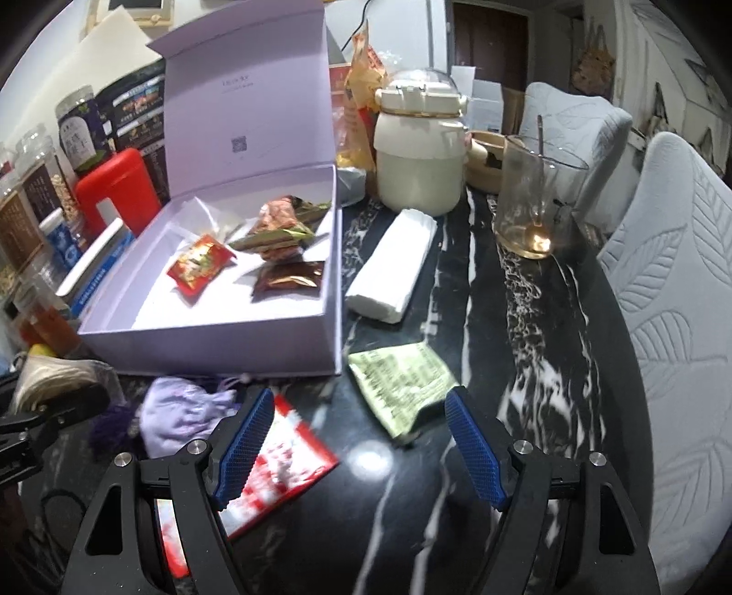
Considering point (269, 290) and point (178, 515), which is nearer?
point (178, 515)

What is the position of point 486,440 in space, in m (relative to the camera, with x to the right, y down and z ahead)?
(0.041, 0.041, 0.077)

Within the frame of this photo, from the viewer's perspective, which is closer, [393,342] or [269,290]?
[393,342]

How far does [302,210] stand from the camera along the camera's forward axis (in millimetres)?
243

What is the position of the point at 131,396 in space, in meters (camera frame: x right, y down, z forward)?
(-0.194, 0.071, 0.174)

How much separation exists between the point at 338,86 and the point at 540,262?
0.291m

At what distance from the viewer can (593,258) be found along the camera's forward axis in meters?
0.247

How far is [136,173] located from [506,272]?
1.362 ft

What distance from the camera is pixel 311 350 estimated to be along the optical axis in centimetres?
16.2

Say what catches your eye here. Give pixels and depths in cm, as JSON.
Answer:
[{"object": "open lilac box", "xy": [220, 339], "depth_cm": 15.1}, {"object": "green packet", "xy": [403, 380], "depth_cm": 15.4}]

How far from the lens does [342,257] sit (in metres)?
0.262

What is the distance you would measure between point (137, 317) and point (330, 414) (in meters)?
0.230

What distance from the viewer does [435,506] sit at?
123 mm

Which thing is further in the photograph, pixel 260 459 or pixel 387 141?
pixel 387 141

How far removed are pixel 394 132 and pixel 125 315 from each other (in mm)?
317

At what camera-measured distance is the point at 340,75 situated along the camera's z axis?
290 mm

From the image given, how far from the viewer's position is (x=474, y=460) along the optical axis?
81 mm

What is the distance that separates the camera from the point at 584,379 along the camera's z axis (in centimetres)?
15.8
